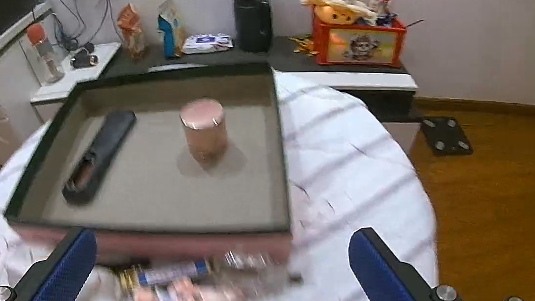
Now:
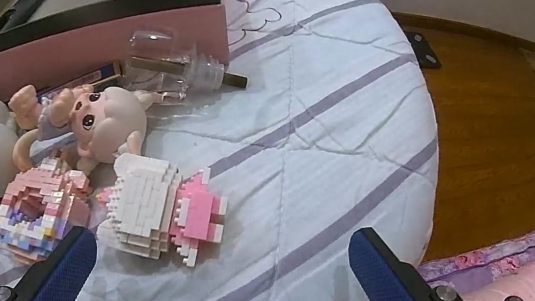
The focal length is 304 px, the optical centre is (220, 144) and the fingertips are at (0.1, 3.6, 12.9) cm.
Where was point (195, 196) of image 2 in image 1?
out of view
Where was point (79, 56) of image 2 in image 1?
[176, 251]
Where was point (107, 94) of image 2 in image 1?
[208, 300]
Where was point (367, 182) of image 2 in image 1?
out of view
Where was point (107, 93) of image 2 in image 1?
[208, 299]
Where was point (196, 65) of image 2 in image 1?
[269, 275]
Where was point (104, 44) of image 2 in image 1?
[198, 249]
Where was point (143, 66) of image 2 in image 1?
[229, 270]
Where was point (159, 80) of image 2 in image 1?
[240, 280]
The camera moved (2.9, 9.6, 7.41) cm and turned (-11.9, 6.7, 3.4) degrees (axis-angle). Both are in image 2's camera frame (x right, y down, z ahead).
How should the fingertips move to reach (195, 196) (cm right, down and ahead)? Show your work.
Match in image 1: out of view, so can't triangulate
Depth ≈ 12.3 cm
Right of the camera = (x − centre x) × depth ÷ focal length = (195 − 220) × 12.3 ÷ 304 = -1.0 cm
Down from the camera = (y − centre y) × depth ÷ focal length = (196 − 144) × 12.3 ÷ 304 = 2.1 cm
From the fingertips = (right, down, depth) − fingertips = (-1.0, 2.1, 12.3) − (0.1, 3.6, 12.9) = (-1.1, -1.5, -0.6) cm
Is that point where the fingertips would close? maybe
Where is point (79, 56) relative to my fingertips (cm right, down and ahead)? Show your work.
Match in image 1: (176, 251)
Lens distortion: too large to triangulate
Depth ≈ 17.2 cm
Right of the camera ≈ -9.0 cm
Down from the camera ≈ -5.6 cm
From the fingertips = (right, down, depth) − fingertips = (-9.0, -5.6, 17.2) − (0.1, 3.6, 12.9) = (-9.1, -9.2, 4.3) cm
Is that point where the fingertips would close? no
